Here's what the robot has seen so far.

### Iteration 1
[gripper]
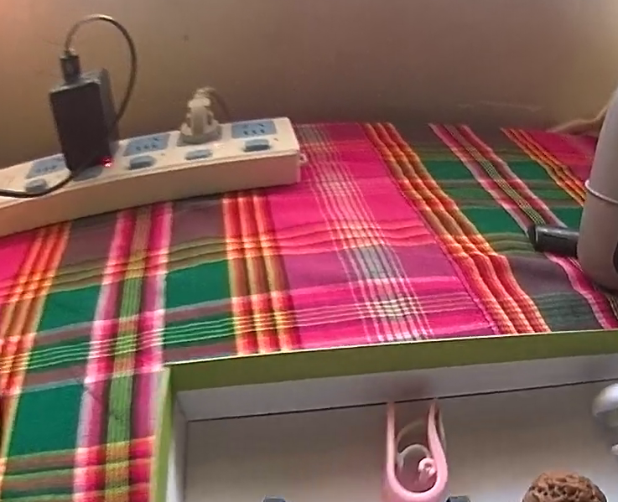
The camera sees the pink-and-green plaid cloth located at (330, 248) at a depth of 30.3 cm.

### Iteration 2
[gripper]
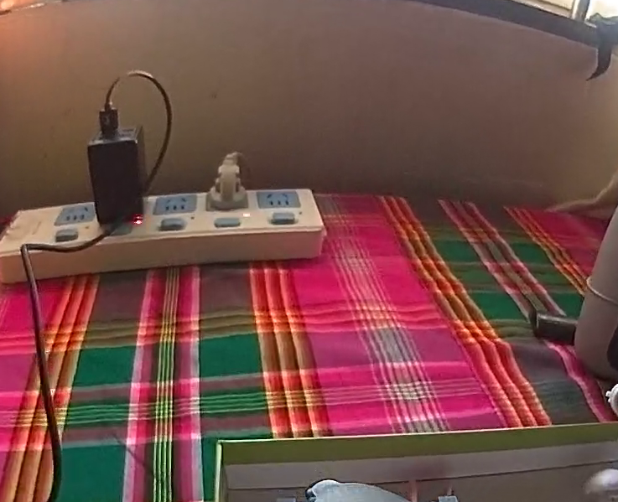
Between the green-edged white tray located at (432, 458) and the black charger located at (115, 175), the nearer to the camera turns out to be the green-edged white tray.
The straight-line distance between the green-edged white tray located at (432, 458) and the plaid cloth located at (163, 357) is 16.3 cm.

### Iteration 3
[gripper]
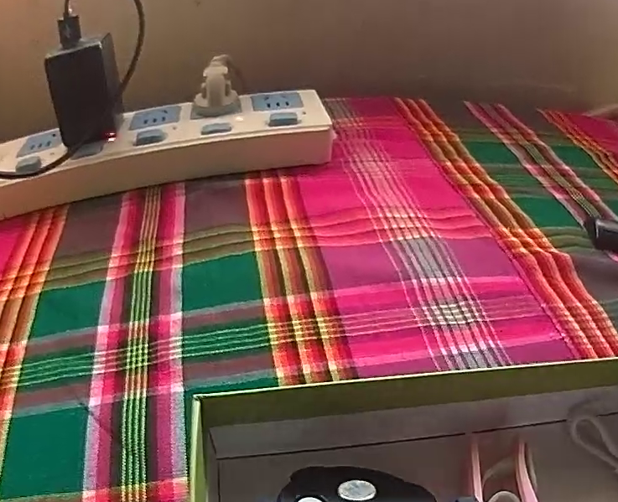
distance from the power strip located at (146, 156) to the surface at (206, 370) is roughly 16.0 cm
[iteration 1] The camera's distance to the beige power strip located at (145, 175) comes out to 34.5 cm.
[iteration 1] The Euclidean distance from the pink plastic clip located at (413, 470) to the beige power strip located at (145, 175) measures 26.6 cm.
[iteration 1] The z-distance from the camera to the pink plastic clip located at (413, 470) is 17.1 cm.
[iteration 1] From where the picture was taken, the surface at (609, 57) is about 48.3 cm away.
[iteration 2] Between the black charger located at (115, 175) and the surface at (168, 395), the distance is 17.5 cm.
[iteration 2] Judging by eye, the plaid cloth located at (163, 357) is 29.0 cm from the camera.
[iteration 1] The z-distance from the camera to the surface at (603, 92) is 50.3 cm.
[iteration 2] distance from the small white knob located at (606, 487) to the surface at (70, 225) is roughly 39.6 cm
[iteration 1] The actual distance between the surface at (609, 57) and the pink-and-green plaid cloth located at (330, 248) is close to 42.8 cm.
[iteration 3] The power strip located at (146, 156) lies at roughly 30.0 cm from the camera.
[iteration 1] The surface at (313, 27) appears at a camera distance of 46.7 cm.
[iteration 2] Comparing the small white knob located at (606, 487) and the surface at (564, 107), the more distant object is the surface at (564, 107).
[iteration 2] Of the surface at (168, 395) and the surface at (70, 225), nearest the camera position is the surface at (168, 395).
